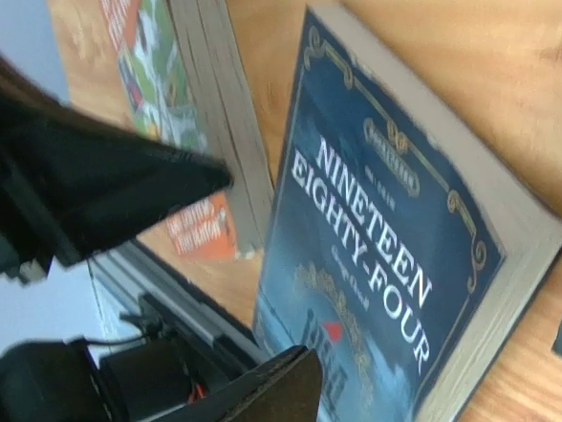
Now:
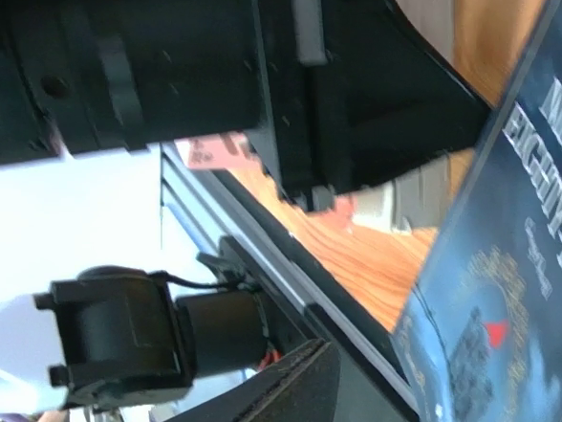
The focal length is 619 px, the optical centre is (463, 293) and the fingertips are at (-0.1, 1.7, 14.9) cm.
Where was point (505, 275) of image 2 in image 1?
[327, 287]
